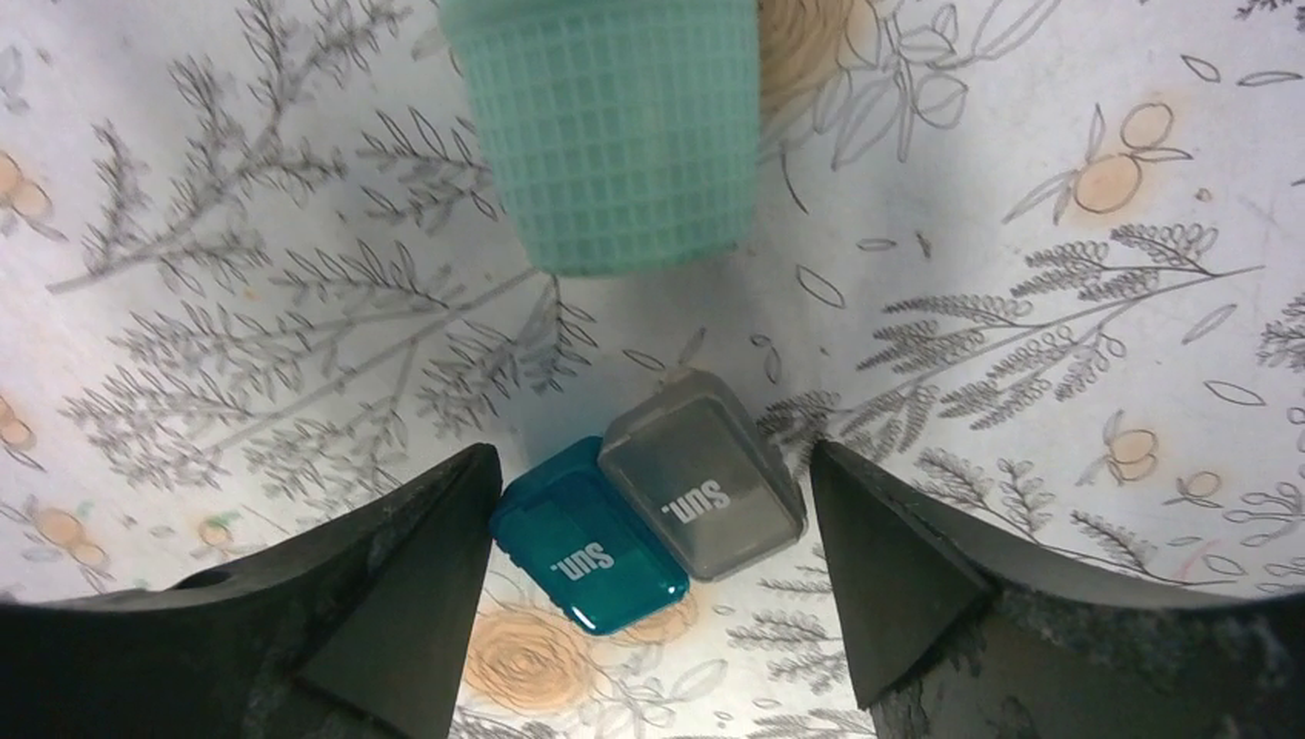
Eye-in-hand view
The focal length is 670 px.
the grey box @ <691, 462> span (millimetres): 41
